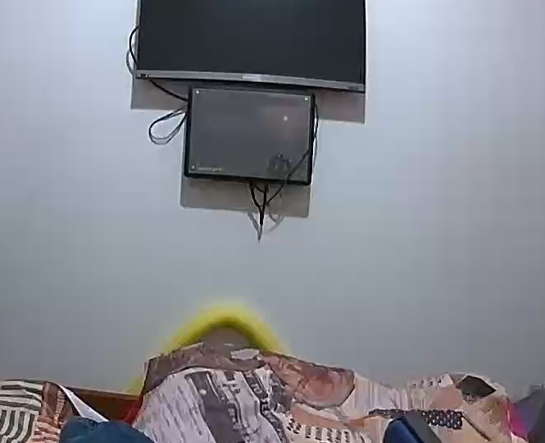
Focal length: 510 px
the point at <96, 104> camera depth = 59.2 inches
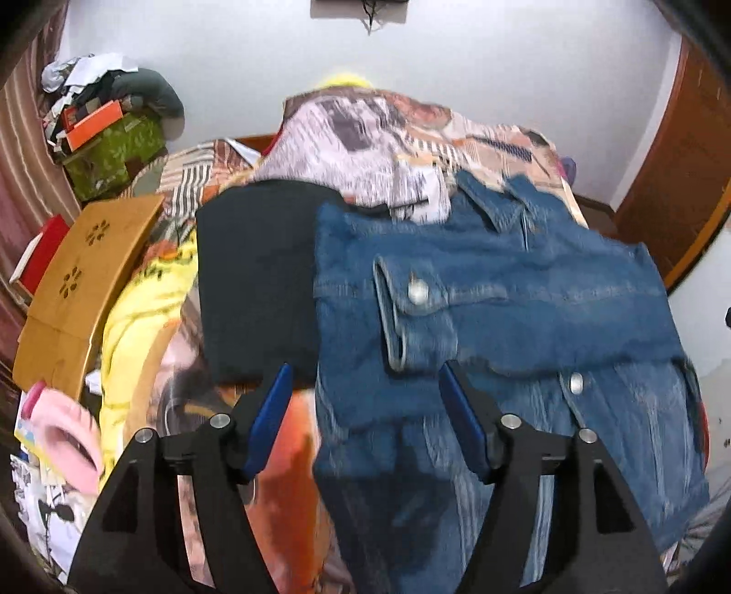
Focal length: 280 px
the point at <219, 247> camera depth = 10.1 inches
